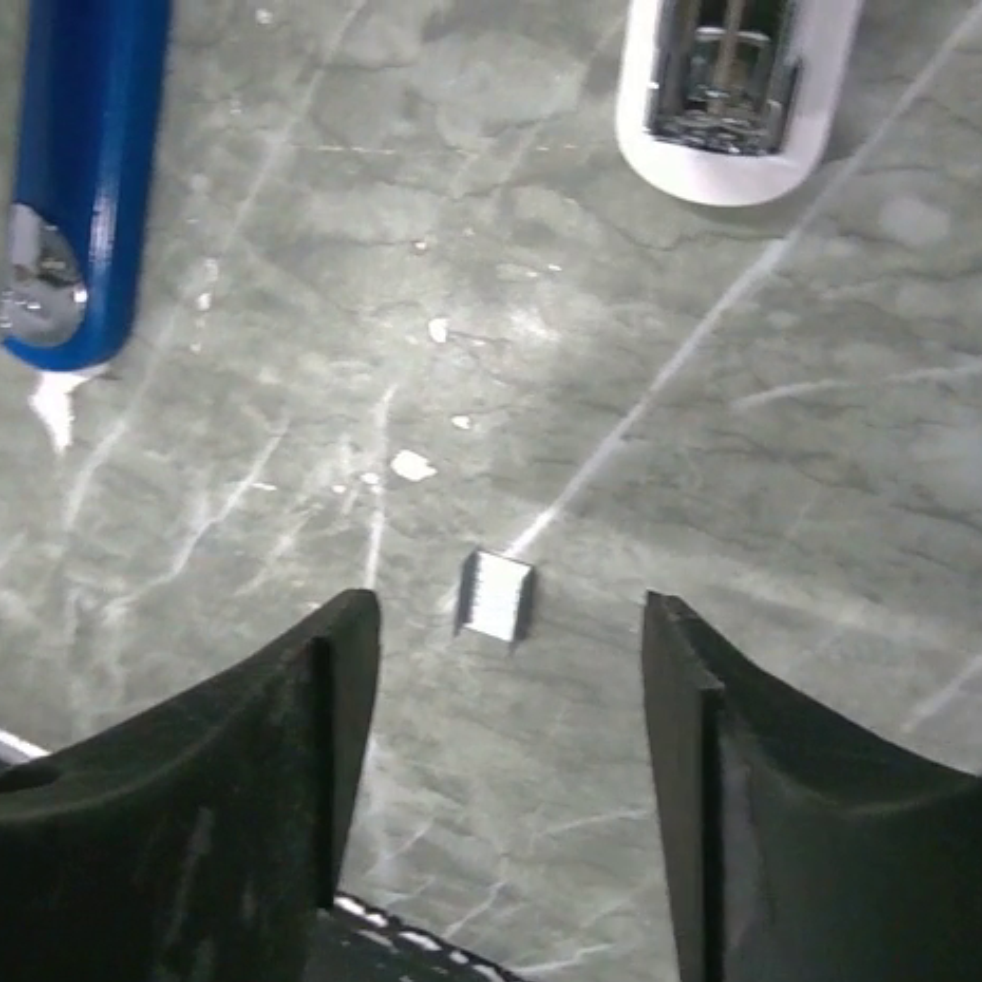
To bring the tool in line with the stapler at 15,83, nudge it left.
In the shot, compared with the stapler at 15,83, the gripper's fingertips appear lower.
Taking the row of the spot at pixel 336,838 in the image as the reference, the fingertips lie above it.
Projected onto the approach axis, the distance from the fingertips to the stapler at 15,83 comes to 6.3 cm.
